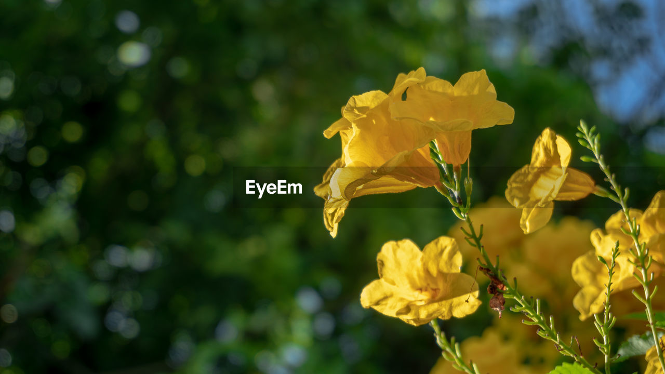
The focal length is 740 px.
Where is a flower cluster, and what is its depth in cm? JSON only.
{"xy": [406, 135], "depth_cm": 32.3}
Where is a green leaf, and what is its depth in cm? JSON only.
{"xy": [635, 346], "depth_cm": 33.1}
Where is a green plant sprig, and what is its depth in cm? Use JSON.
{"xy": [607, 312], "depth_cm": 29.8}
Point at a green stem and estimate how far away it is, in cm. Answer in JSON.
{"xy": [527, 305], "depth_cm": 29.3}
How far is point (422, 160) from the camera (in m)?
0.333
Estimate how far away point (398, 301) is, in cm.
33.9
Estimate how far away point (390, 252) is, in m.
0.353
